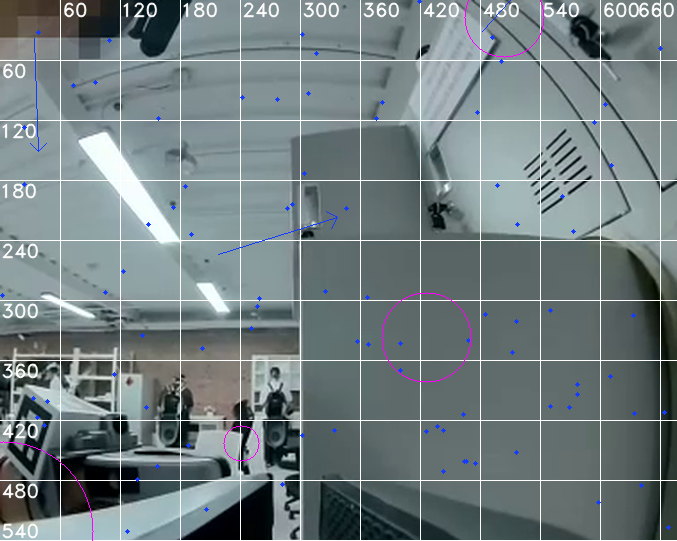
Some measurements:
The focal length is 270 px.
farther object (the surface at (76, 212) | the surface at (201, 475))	surface at (76, 212)
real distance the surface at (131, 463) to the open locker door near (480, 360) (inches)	9
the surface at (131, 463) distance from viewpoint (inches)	4
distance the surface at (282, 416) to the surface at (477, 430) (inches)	166
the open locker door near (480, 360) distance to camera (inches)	5
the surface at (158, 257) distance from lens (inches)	118
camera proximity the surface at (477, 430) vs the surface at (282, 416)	surface at (477, 430)
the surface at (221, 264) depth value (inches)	133
